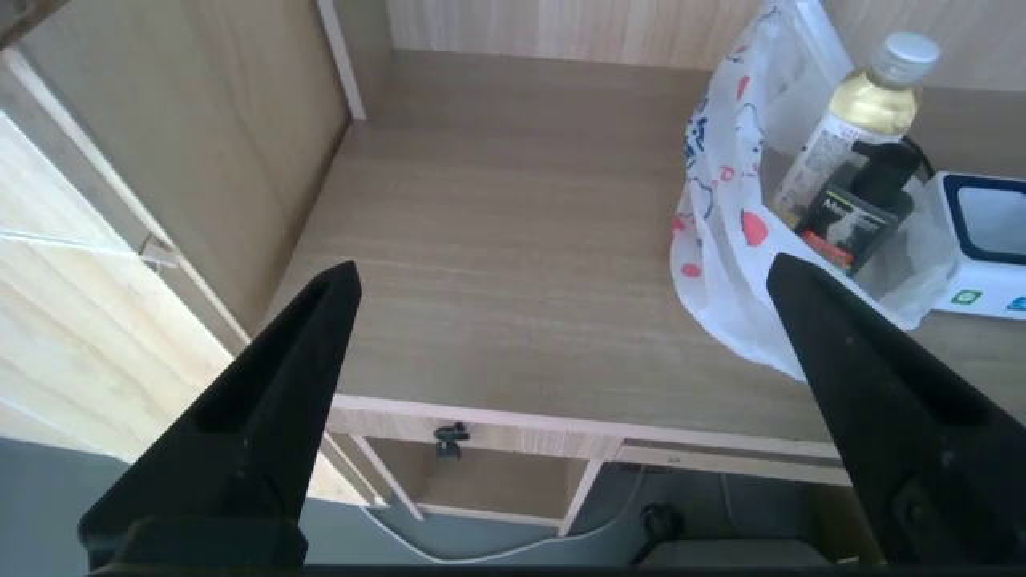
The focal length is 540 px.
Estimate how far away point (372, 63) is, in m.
0.586
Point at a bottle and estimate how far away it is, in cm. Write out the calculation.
Position in the image: (860, 207)
Opposite edges: (831, 175), (898, 226)
Size in pixels = √((898 − 831)² + (226 − 175)²) = 84 px
Physical size ≈ 6.0 cm
Depth = focal length × physical size ÷ size in pixels = 540 × 6.0 ÷ 84 = 38.6 cm
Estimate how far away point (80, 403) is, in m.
0.670
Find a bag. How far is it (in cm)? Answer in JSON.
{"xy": [795, 72], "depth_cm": 51.3}
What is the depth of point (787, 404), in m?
0.402
